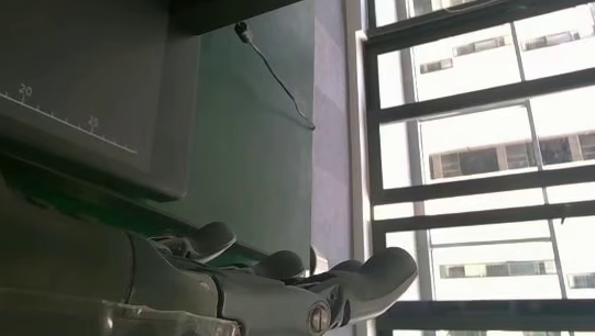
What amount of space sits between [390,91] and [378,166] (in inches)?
19.28

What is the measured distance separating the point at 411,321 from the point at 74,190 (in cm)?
232.8

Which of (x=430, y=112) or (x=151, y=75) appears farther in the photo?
(x=430, y=112)

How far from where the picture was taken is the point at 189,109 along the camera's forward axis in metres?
0.371

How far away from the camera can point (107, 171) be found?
298mm

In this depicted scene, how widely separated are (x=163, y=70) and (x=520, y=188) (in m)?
2.440

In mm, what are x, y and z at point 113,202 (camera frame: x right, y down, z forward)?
(-134, 25, 344)

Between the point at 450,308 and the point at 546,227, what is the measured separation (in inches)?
24.39

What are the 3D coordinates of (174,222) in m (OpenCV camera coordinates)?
(-0.101, 0.044, 0.389)

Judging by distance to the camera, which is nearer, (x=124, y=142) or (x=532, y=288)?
(x=124, y=142)

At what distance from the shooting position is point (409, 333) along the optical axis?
7.896 feet

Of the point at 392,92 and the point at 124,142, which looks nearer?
the point at 124,142

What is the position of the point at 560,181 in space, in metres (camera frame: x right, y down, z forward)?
(1.304, 0.066, 2.379)

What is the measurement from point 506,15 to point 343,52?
83.7cm

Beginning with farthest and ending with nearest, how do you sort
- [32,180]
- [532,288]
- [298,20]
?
[532,288]
[298,20]
[32,180]

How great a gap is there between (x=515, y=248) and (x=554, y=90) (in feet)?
2.802

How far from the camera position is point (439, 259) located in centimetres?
255.5

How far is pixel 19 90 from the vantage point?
24.5 centimetres

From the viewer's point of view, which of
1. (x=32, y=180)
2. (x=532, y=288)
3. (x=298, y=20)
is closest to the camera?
(x=32, y=180)

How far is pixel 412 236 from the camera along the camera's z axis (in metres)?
2.640

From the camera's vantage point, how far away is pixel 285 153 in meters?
0.568

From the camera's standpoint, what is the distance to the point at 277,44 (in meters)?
0.583

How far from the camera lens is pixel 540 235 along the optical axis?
7.833 ft
